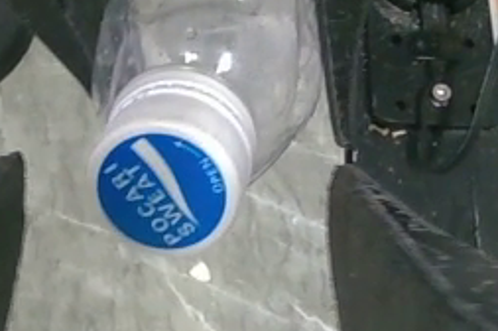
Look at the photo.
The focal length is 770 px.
Which of these is tinier in real life, the bottle or the white cap near (174,158)?

the white cap

Going from the white cap near (174,158) to the bottle near (207,79), what are the camera-frame left/right, up/down and forward/back distances?

0.6 centimetres to the right, 1.4 centimetres up, 1.8 centimetres forward

